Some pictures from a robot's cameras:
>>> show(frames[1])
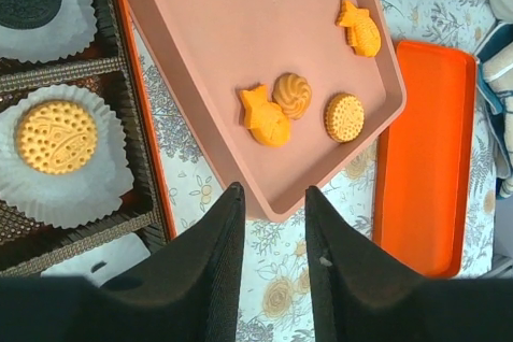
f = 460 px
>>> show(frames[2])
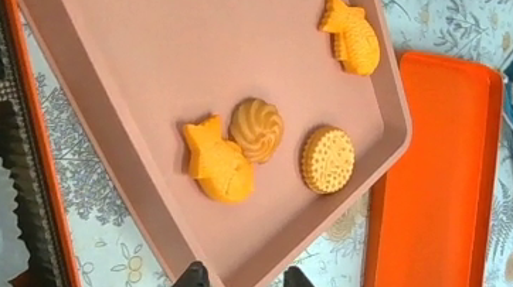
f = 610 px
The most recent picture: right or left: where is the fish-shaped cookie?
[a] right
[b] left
a
